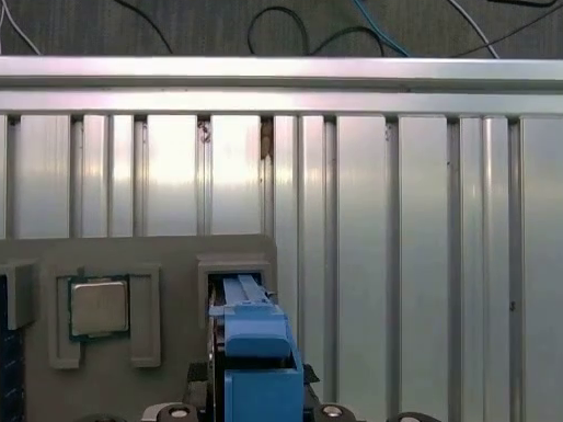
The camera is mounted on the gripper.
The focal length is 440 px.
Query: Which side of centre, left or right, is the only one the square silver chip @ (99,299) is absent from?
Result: right
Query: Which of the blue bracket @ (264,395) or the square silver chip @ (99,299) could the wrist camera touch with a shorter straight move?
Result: the blue bracket
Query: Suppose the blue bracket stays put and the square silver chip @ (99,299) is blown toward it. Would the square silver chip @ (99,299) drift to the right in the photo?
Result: yes
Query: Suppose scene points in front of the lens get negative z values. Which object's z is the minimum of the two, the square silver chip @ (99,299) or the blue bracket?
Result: the square silver chip
